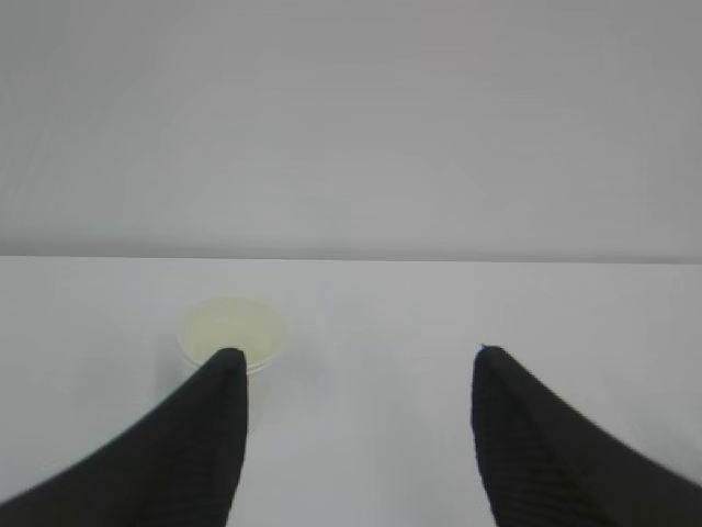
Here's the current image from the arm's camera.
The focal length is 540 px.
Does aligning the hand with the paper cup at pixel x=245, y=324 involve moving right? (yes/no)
No.
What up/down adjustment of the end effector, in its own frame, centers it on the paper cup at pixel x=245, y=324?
Down 11.5 cm.
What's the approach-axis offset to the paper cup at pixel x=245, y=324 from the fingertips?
23.2 cm.
